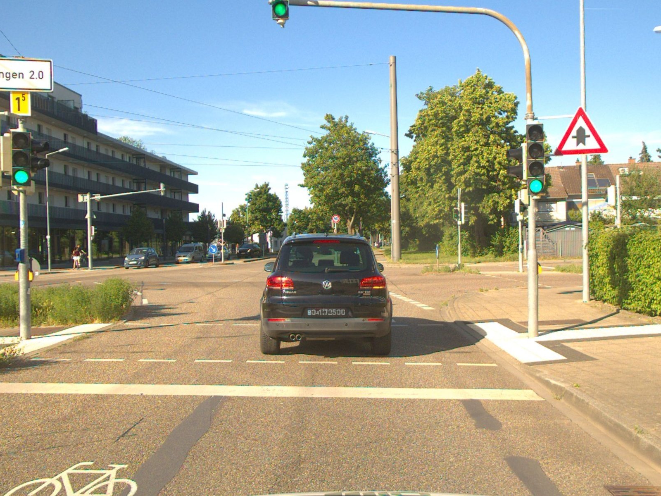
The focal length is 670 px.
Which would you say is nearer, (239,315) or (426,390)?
(426,390)

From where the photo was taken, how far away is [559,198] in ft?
199

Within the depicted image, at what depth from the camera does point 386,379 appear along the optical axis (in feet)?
25.1

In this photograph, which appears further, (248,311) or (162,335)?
(248,311)

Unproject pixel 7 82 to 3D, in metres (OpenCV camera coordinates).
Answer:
(-5.05, -2.47, 10.52)

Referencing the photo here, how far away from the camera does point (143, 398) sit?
264 inches

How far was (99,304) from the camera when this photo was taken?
12986 millimetres

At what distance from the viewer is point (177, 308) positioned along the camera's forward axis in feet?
52.2

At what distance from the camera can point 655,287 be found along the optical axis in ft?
38.4

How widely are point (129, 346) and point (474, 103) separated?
3502 centimetres

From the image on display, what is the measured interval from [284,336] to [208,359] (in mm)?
1082

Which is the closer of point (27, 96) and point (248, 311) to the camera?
point (27, 96)

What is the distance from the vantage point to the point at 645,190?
52054mm

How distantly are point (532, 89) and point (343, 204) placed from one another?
47803mm

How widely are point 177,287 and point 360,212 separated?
39.0 meters

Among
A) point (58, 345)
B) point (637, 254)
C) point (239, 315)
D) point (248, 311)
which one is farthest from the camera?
point (248, 311)

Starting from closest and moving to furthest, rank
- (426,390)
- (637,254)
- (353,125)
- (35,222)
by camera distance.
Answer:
(426,390), (637,254), (35,222), (353,125)

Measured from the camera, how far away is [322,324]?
27.6ft

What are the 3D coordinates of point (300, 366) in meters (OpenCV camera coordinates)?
(-0.38, 1.42, 8.47)

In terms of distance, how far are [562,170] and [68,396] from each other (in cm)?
6586

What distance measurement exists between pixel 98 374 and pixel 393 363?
370cm

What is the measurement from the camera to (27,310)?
1335cm

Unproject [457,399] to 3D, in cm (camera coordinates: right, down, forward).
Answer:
(128, 146, 669)
